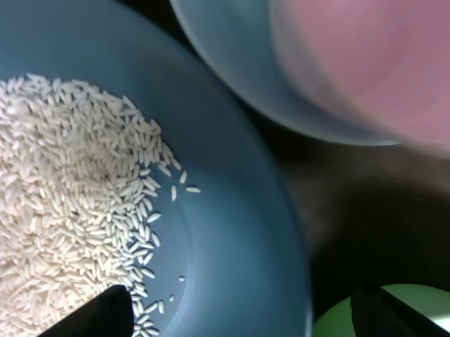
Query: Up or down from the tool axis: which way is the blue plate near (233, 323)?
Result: down
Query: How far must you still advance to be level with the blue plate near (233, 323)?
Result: 3.2 centimetres
